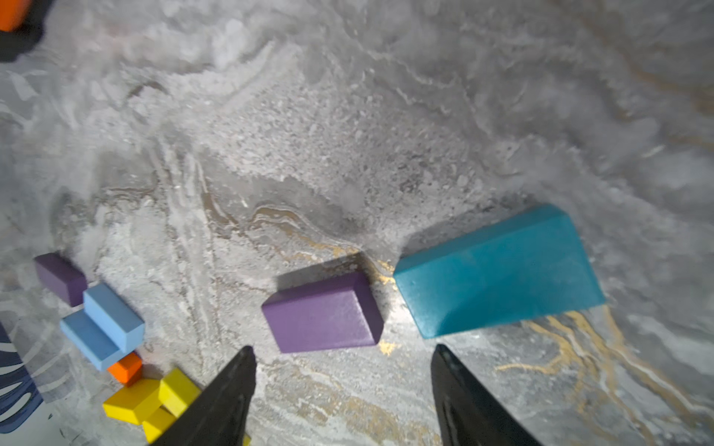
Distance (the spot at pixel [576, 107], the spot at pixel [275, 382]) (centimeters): 20.9
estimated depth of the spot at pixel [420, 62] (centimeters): 9.4
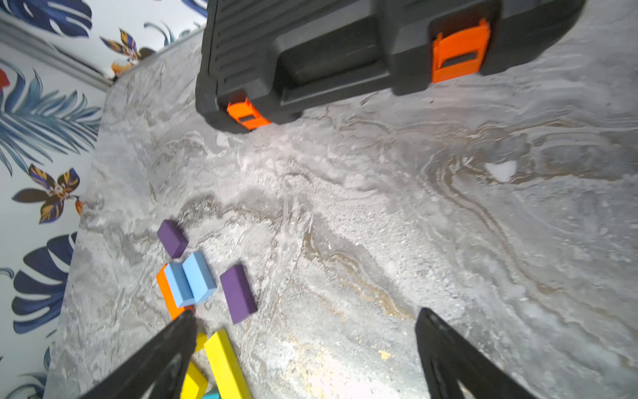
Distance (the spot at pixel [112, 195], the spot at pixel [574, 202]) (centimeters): 70.2
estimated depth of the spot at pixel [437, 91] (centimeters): 23.2
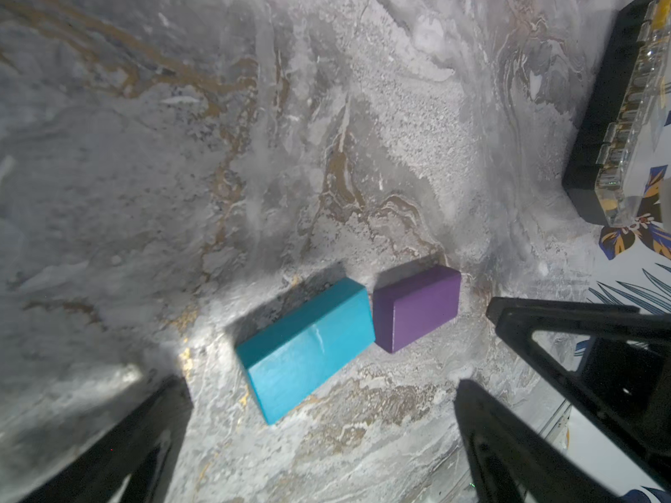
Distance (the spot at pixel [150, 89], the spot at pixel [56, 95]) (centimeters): 2.2
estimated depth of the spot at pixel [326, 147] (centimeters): 11.7
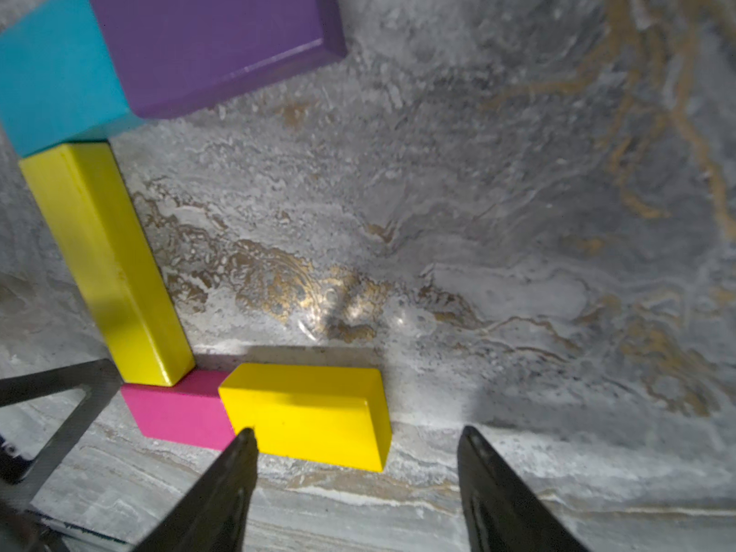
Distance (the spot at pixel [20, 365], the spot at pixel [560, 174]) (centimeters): 30.6
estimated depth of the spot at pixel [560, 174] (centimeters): 7.5
